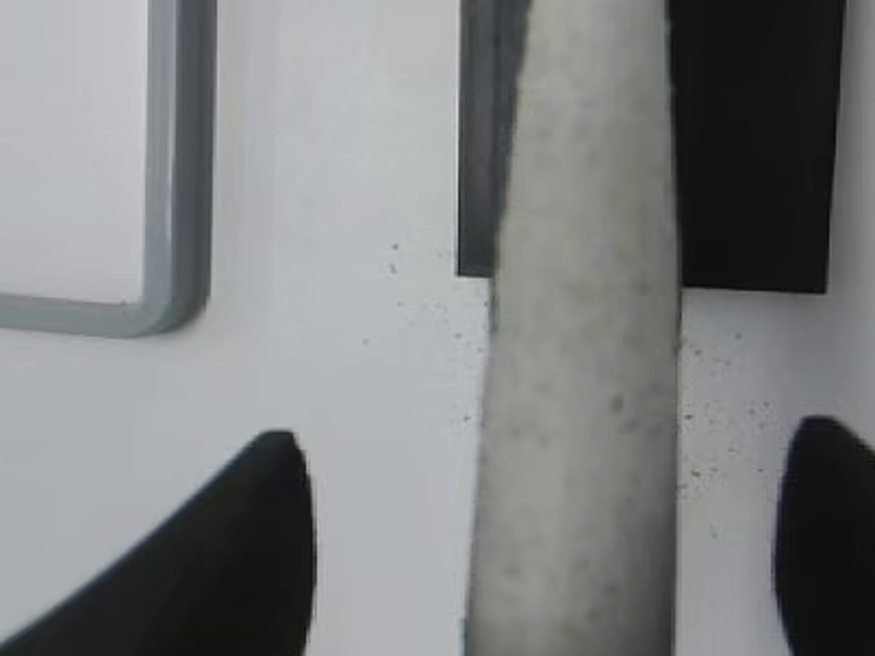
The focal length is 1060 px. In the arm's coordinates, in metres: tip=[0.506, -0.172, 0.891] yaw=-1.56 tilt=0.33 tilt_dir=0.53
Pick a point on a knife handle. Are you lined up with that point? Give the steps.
Knife handle: at (576, 374)
Going straight down, the gripper lands at: (547, 513)
Error right in the image ≈ 0.006 m
Error up in the image ≈ 0.023 m
Image right, in the arm's axes = (cos(yaw), sin(yaw)) = (cos(-1.56), sin(-1.56)) = (0.011, -1.000)
Image up, in the arm's axes = (-sin(yaw), cos(yaw)) = (1.000, 0.011)
Move = error right × image right + error up × image up = 0.006 × (0.011, -1.000) + 0.023 × (1.000, 0.011) = (0.023, -0.006) m
Target = tip + move = (0.506, -0.172) + (0.023, -0.006) = (0.529, -0.178) m
Length of the move = √(0.023² + (-0.006)²) = 0.024 m
Lined up (within 0.02 m)? 0.024 ≥ 0.02, so no
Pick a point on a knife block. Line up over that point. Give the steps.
Knife block: at (763, 51)
Going straight down, the gripper lands at: (547, 513)
Error right in the image ≈ 0.028 m
Error up in the image ≈ 0.060 m
Image right, in the arm's axes = (cos(yaw), sin(yaw)) = (cos(-1.56), sin(-1.56)) = (0.011, -1.000)
Image up, in the arm's axes = (-sin(yaw), cos(yaw)) = (1.000, 0.011)
Move = error right × image right + error up × image up = 0.028 × (0.011, -1.000) + 0.060 × (1.000, 0.011) = (0.060, -0.027) m
Target = tip + move = (0.506, -0.172) + (0.060, -0.027) = (0.566, -0.199) m
Length of the move = √(0.060² + (-0.027)²) = 0.066 m
Lined up to begin with (within 0.02 m)? 0.066 ≥ 0.02, so no
